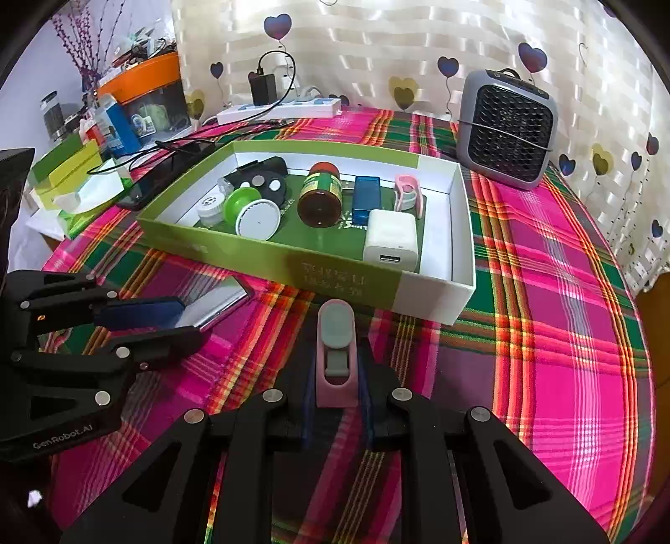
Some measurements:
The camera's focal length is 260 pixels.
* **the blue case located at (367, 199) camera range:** 184 millimeters.
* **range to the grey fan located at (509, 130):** 192 millimeters.
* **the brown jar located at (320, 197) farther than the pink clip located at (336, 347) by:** 60 millimeters.
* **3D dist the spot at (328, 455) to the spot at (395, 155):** 228 millimeters.
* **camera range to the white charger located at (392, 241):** 148 millimeters.
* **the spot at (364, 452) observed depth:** 96 millimeters.
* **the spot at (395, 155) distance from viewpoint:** 207 millimeters.
